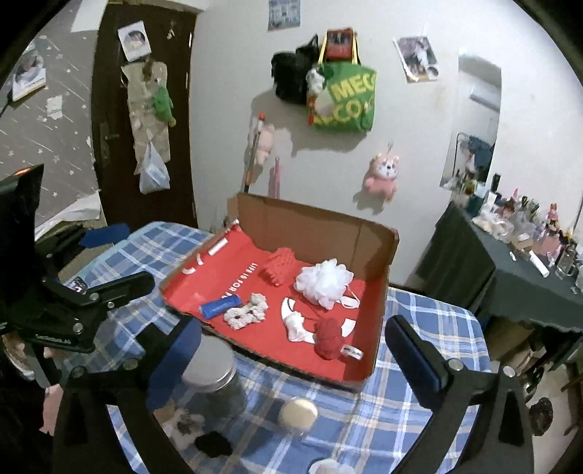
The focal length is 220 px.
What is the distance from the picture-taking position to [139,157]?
1.04 metres

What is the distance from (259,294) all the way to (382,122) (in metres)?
1.10

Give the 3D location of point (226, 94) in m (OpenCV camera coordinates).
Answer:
(-0.430, -1.042, 1.153)

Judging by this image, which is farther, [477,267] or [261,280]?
[477,267]

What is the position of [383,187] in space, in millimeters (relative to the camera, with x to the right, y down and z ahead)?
(480, -344, 1076)

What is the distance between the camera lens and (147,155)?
1.05 meters

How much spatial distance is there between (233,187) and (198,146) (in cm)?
44.4

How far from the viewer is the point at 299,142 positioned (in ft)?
3.91

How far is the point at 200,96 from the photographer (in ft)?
3.96

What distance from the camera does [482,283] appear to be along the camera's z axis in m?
0.56

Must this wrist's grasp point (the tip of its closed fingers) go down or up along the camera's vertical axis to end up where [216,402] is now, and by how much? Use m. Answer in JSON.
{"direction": "down", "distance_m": 0.122}

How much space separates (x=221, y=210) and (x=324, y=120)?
3.522 ft

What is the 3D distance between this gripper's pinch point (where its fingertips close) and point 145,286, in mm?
104

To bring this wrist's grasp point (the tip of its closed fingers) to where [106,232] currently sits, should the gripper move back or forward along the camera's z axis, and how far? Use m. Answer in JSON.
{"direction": "forward", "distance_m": 0.040}

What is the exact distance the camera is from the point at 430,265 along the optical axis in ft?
3.76

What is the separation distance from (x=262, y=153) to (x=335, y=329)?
1157 millimetres

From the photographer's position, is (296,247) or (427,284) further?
(427,284)

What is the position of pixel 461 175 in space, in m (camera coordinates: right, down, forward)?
(0.939, -0.432, 0.918)

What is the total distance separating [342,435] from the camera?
21.2cm

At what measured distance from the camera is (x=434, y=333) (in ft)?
1.14

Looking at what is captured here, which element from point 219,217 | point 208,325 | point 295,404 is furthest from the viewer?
point 219,217

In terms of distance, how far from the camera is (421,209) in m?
1.12

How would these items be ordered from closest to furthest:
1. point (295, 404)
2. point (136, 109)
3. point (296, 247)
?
point (295, 404), point (296, 247), point (136, 109)

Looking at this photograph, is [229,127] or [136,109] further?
[229,127]

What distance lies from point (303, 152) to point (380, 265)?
1.01m

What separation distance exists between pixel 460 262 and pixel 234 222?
0.91 metres

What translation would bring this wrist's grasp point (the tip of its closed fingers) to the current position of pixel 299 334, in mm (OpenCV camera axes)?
(10, 87, 197)
